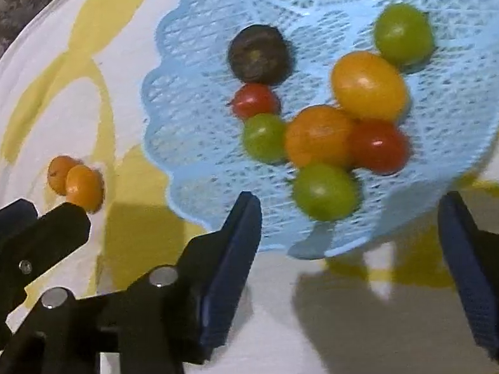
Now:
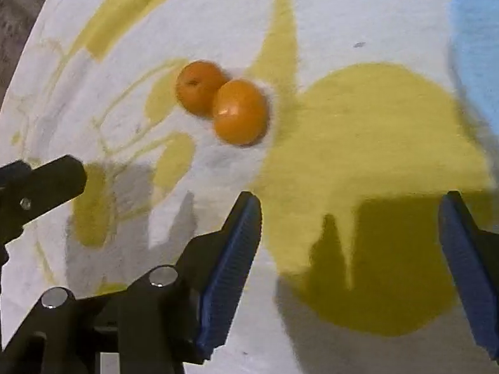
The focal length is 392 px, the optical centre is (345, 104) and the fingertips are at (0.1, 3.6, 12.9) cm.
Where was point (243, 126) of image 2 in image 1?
[84, 198]
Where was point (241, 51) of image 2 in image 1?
[85, 141]
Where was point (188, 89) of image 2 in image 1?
[52, 179]
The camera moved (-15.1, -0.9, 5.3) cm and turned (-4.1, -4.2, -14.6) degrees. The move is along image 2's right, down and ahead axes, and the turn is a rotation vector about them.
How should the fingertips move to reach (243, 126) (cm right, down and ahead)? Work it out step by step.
Match in image 1: (84, 198)
Lens distortion: too large to triangulate
Depth by eye: about 23.5 cm
Right of the camera = (x - centre x) * depth / focal length = (243 - 345) * 23.5 / 392 = -6.1 cm
Down from the camera = (y - centre y) * depth / focal length = (126 - 104) * 23.5 / 392 = 1.3 cm
From the fingertips = (right, down, depth) - fingertips = (-6.1, 1.3, 23.5) - (0.1, 3.6, 12.9) = (-6.2, -2.3, 10.6) cm
Between the fingers? no
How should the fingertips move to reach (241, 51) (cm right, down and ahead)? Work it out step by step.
Match in image 1: (85, 141)
Lens distortion: too large to triangulate
Depth by eye: about 28.7 cm
Right of the camera: about -7.8 cm
Down from the camera: about -4.0 cm
From the fingertips = (right, down, depth) - fingertips = (-7.8, -4.0, 28.7) - (0.1, 3.6, 12.9) = (-7.9, -7.6, 15.8) cm
Between the fingers? no
